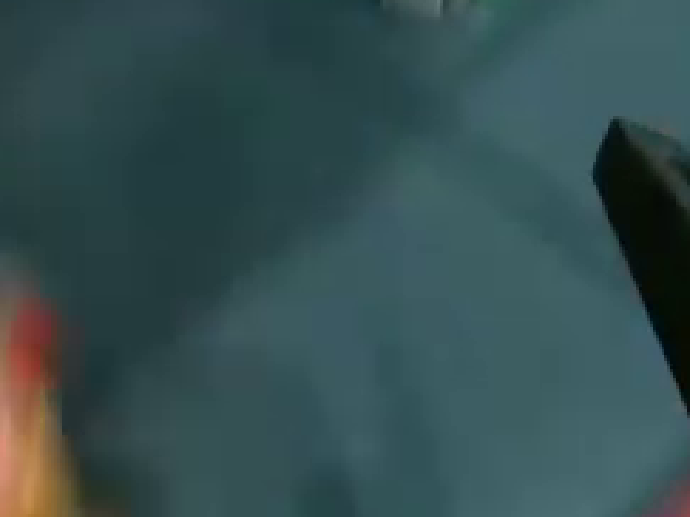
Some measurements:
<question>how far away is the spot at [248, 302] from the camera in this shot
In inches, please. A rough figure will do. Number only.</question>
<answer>13</answer>
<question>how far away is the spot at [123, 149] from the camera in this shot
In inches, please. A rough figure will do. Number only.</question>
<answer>15</answer>
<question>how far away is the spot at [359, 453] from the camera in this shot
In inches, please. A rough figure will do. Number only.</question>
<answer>12</answer>
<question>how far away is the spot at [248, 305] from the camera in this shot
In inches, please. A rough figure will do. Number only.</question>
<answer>13</answer>
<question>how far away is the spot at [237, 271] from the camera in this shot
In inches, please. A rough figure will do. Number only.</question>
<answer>13</answer>
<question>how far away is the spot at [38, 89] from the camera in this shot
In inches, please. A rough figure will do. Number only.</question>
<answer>15</answer>
